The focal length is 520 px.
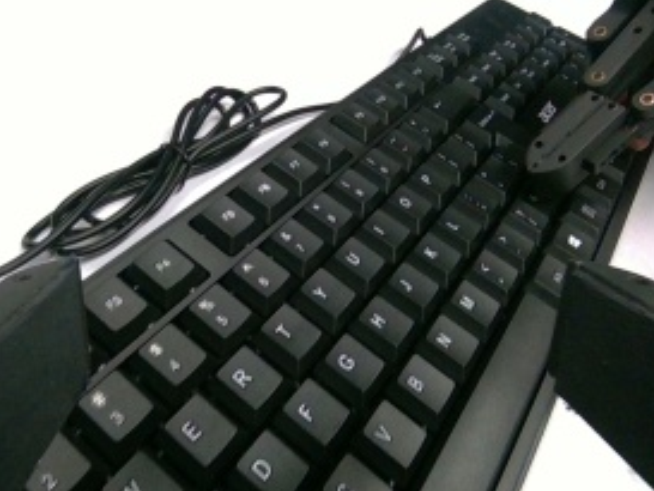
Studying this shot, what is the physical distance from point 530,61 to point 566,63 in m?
0.03

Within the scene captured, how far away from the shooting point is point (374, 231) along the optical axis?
0.603ft

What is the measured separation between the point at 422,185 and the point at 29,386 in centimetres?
16.4

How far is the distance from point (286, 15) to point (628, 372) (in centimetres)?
29.0

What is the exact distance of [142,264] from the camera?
148mm

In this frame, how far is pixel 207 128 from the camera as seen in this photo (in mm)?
227

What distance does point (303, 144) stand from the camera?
20.3 centimetres

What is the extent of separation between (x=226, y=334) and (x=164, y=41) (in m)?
0.19

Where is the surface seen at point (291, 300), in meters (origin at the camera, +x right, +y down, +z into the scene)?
(-0.011, 0.017, 0.159)

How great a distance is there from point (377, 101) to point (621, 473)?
0.17m

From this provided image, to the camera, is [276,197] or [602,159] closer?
[276,197]

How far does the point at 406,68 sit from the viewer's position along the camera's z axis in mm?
264

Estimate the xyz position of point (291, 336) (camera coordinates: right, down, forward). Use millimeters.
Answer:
(-11, 26, 147)

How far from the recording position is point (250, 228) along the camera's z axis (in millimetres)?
169

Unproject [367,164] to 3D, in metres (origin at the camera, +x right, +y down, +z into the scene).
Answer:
(0.015, -0.032, 0.206)

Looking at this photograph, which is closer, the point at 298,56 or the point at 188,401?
the point at 188,401

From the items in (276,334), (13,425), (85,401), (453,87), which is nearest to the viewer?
(13,425)

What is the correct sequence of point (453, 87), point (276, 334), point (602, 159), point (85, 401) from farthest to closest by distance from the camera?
point (453, 87) > point (602, 159) > point (276, 334) > point (85, 401)

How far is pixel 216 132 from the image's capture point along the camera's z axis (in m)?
0.22

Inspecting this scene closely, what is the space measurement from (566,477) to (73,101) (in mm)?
233

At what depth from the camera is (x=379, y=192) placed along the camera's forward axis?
0.20 meters

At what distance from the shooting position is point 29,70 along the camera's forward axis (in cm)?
22.5

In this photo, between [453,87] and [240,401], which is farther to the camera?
[453,87]
